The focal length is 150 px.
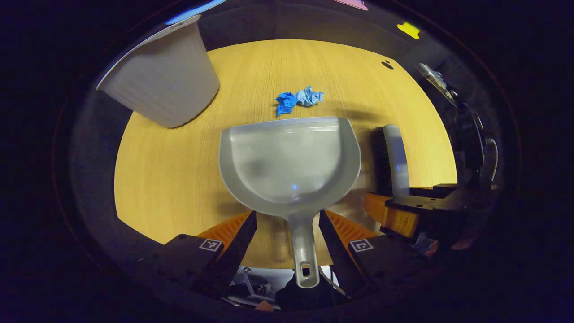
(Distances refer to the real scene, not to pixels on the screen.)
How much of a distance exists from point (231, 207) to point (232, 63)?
1.392ft

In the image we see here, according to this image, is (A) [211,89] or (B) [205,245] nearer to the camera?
(B) [205,245]

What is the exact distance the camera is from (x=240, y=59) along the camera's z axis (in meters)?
0.296

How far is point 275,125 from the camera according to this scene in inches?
8.33

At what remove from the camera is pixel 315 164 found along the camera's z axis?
0.209 m

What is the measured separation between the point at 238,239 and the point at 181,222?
0.644 ft

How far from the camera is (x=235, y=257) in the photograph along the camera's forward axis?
0.081 m

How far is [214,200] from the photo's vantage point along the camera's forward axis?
20.9 centimetres

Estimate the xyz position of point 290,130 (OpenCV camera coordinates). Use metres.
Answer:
(0.006, -0.059, 0.215)

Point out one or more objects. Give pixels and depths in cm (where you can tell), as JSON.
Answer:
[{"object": "crumpled blue trash", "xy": [292, 99], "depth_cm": 21.8}, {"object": "ribbed grey garbage bin", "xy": [161, 85]}, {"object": "wooden desktop", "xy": [170, 179], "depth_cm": 21.6}, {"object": "dustpan", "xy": [289, 161], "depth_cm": 21.1}]

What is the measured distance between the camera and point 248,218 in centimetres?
12.9

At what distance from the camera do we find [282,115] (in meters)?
0.242

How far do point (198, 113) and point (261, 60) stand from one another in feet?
0.769

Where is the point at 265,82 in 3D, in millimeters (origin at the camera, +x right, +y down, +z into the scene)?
(-47, -203, 264)

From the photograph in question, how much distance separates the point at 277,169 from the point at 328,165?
77 millimetres

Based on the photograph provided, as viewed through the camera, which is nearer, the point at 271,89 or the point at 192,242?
the point at 192,242

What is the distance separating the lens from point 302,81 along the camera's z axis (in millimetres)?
265
